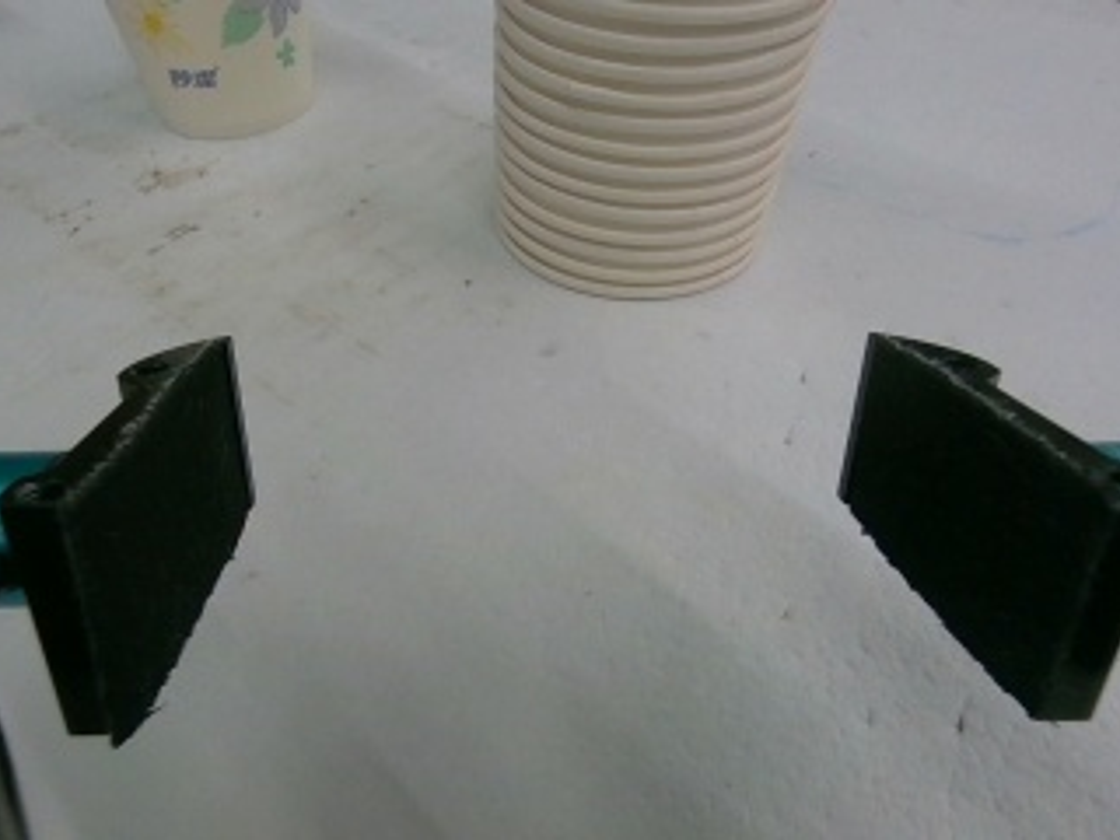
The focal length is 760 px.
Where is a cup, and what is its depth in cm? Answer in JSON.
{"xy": [211, 61], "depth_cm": 22.3}
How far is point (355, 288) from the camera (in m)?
0.187
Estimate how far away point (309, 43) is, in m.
0.242
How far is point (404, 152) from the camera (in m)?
0.233
